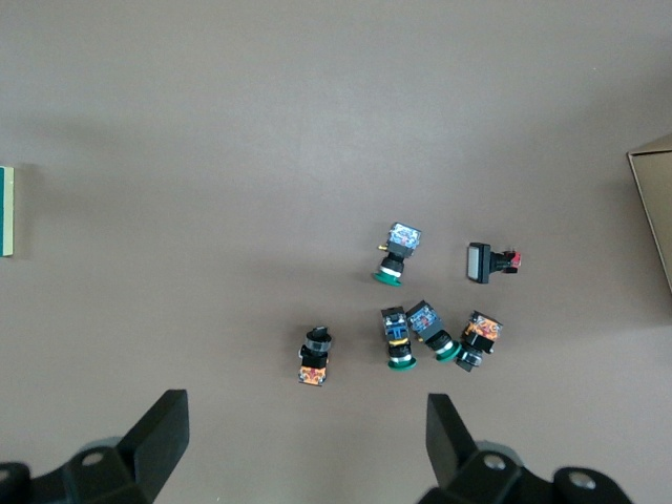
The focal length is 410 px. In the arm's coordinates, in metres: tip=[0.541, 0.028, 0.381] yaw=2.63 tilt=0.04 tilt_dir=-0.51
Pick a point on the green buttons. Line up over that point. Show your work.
Green buttons: pixel (425, 328)
Going straight down, the gripper lands at: (340, 264)
Offset right in the image ≈ 0.111 m
Offset up in the image ≈ -0.080 m
Image right, in the arm's axes = (cos(yaw), sin(yaw)) = (cos(2.63), sin(2.63)) = (-0.872, 0.490)
Image up, in the arm's axes = (-sin(yaw), cos(yaw)) = (-0.490, -0.872)
Move = offset right * image right + offset up * image up = 0.111 * (-0.872, 0.490) + (-0.080) * (-0.490, -0.872) = (-0.058, 0.124) m
Target = tip + move = (0.541, 0.028) + (-0.058, 0.124) = (0.483, 0.152) m
Length of the move = sqrt((-0.058)^2 + 0.124^2) = 0.137 m
Lined up before moving (within 0.02 m)? 0.137 >= 0.02, so no
